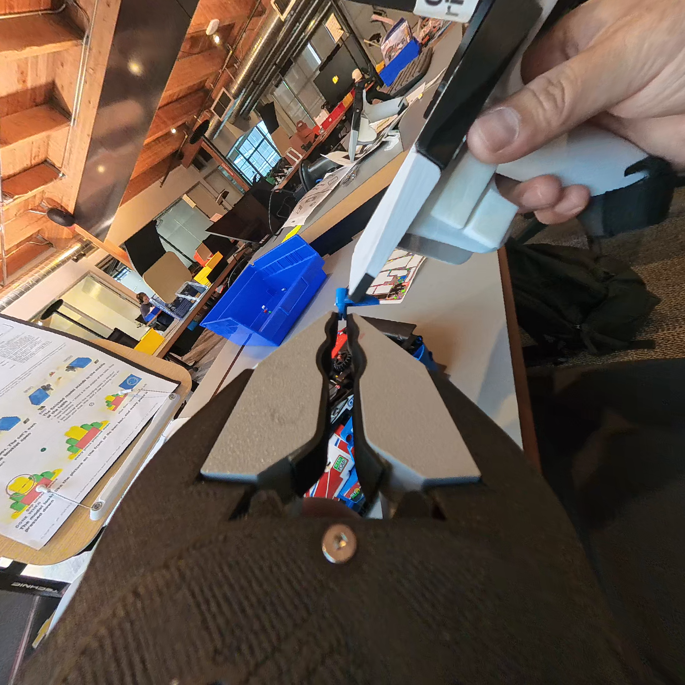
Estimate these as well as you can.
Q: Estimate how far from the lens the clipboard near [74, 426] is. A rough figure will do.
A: About 48 centimetres
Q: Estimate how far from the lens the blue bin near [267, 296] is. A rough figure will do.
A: About 80 centimetres
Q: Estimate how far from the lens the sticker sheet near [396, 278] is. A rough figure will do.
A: About 39 centimetres
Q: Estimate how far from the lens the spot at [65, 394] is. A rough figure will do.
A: About 51 centimetres
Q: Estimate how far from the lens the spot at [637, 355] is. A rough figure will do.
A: About 74 centimetres
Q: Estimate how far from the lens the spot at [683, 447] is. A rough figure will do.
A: About 19 centimetres
